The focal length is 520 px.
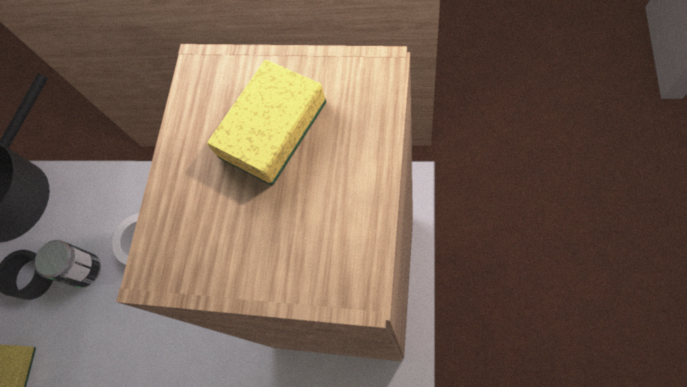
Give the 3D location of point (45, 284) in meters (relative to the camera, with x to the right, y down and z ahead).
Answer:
(-0.615, 0.187, 1.076)

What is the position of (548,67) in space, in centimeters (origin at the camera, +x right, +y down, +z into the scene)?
(73.0, -44.6, 185.6)

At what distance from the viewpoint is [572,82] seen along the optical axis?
71.83 inches

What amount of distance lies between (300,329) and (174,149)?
0.730 feet

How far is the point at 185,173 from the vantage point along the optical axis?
507mm

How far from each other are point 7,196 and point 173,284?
78.5 centimetres

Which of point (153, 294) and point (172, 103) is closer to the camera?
point (153, 294)

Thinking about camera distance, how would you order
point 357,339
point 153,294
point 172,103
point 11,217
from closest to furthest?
1. point 153,294
2. point 172,103
3. point 357,339
4. point 11,217

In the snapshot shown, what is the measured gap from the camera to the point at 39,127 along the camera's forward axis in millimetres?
2054

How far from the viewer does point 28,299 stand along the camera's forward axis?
1.078 metres

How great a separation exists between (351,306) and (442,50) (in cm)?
166.4

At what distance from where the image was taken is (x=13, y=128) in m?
1.099

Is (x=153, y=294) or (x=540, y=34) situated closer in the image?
(x=153, y=294)

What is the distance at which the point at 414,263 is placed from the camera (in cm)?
100.8

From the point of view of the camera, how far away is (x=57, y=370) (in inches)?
40.38

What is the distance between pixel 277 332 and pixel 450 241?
1.153 metres

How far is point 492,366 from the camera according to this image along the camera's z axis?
5.043 feet
